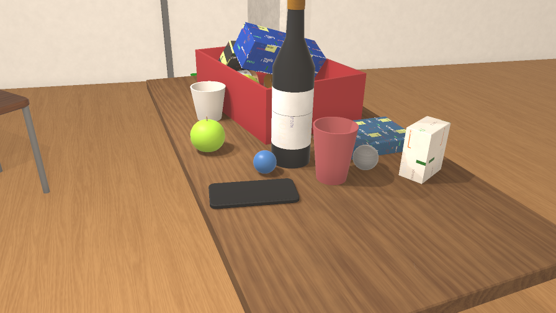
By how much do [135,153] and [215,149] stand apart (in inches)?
67.99

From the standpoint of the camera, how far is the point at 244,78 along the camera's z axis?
939 mm

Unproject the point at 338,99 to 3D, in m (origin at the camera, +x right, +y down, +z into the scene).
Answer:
(0.135, -0.126, 0.974)

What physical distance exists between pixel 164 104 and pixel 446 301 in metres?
0.834

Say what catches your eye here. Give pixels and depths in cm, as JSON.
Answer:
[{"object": "phone", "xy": [252, 193], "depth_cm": 72.9}, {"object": "cup", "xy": [333, 148], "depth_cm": 73.3}, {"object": "ball", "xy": [264, 161], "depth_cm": 78.1}]

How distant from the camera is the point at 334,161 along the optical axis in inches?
29.39

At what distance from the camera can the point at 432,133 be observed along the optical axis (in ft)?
2.450

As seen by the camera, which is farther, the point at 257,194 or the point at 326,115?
the point at 326,115

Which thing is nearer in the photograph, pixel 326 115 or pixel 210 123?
pixel 210 123

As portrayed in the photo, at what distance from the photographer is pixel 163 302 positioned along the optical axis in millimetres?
1467

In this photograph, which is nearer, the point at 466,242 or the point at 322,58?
the point at 466,242

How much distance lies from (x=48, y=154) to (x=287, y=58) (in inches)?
83.19

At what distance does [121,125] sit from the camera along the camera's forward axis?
281.0cm

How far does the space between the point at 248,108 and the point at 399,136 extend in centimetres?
32.5

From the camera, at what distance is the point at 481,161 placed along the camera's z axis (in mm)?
2460

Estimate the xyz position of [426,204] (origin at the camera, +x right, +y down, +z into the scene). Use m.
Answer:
(0.246, 0.080, 0.725)

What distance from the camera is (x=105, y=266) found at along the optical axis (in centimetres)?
162.1

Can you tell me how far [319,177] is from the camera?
78.0 cm
